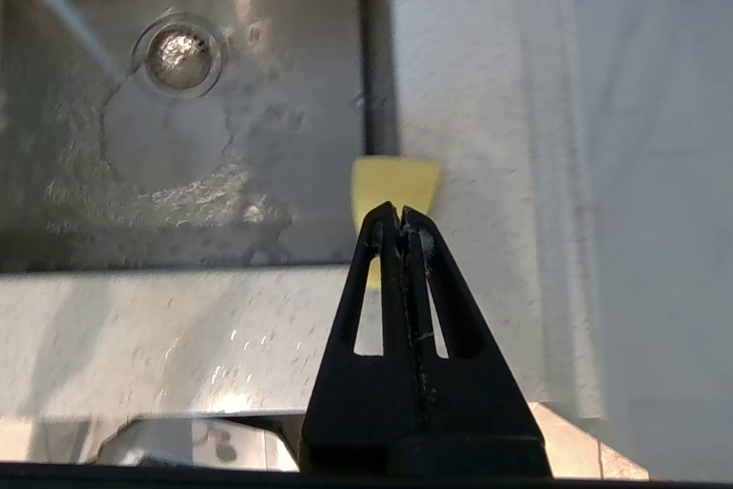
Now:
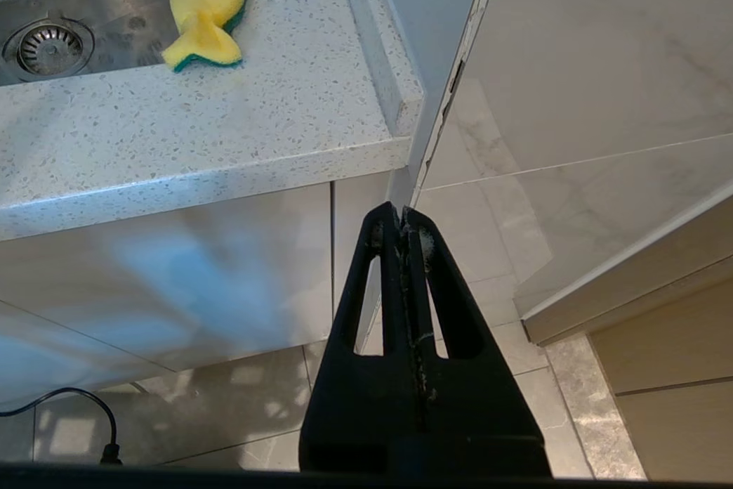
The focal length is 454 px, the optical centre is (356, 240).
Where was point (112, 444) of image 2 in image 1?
hidden
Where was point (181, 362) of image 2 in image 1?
hidden
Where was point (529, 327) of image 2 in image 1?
hidden
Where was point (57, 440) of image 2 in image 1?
hidden
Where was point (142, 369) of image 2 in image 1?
hidden
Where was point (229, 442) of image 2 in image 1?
hidden
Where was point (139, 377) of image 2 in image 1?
hidden
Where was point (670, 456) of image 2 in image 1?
out of view
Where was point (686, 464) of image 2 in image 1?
out of view
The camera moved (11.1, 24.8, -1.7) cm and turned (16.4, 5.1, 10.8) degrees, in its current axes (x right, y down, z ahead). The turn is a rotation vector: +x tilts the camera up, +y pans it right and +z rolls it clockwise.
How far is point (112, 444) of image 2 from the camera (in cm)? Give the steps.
Same point in image 1: hidden, so can't triangulate
Depth by eye ≈ 87.1 cm
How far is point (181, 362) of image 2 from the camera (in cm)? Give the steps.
Same point in image 1: hidden, so can't triangulate
Depth by eye ≈ 87.8 cm
